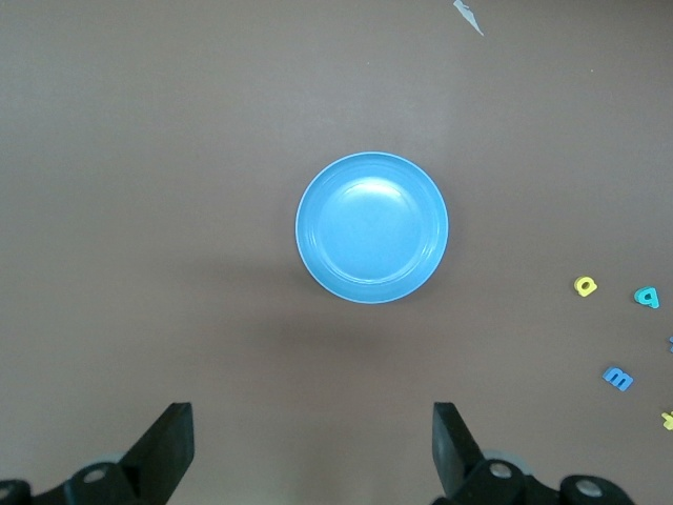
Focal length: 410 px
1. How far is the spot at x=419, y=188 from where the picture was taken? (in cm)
About 53.0 cm.
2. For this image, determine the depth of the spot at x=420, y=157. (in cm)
About 53.5 cm.
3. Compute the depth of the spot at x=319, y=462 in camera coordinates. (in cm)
About 60.7 cm.
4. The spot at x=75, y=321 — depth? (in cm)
About 57.0 cm.
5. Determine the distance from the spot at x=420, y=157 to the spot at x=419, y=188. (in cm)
About 4.3 cm.
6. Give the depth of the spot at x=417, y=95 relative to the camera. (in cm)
About 52.2 cm.
